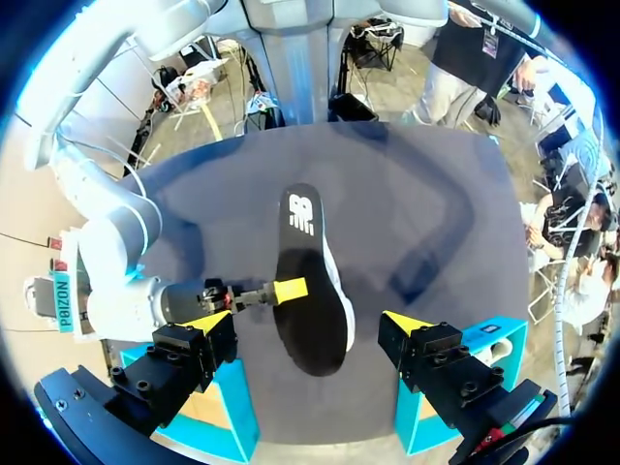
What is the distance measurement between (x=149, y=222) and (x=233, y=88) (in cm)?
204.8

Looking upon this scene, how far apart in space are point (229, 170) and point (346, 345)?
0.526 metres

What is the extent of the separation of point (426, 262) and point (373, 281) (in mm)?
152

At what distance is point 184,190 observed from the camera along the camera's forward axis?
0.540 metres

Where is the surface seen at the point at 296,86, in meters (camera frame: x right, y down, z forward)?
(-0.045, -0.599, 0.653)

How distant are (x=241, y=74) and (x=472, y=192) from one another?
7.786ft

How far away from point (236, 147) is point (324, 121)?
572 mm

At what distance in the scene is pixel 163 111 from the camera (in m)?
1.649

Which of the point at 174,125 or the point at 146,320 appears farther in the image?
the point at 174,125

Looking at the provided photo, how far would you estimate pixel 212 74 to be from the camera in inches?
58.04

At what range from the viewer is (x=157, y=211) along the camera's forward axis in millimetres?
308

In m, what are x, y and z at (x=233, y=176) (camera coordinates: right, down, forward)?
(-0.209, -0.170, 0.532)

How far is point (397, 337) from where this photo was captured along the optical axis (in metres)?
0.080

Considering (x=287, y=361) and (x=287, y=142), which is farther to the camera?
(x=287, y=142)

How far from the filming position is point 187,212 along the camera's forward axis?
1.723ft

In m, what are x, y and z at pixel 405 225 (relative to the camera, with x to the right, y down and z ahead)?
(0.245, -0.031, 0.476)

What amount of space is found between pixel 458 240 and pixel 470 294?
0.160 metres

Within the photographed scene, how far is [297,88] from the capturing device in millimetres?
664

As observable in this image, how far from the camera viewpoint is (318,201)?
27.6cm

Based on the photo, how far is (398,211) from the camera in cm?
48.3

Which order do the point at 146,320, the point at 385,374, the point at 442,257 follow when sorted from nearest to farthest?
the point at 146,320, the point at 385,374, the point at 442,257

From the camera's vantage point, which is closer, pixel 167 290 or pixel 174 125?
pixel 167 290

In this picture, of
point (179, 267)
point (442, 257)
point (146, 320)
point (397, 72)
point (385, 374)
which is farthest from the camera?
point (397, 72)
